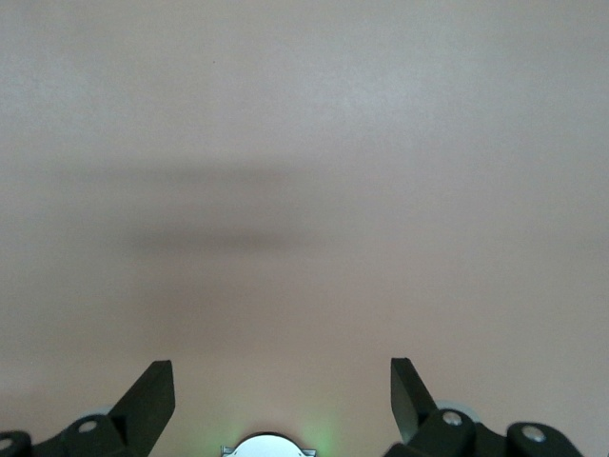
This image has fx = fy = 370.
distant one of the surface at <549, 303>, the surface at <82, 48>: The surface at <549, 303>
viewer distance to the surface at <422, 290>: 25.1 inches
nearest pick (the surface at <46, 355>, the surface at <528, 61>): The surface at <528, 61>
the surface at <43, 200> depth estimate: 23.3 inches
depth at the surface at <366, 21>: 20.4 inches
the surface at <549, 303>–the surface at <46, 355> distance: 35.9 inches
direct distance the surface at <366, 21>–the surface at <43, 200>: 22.6 inches
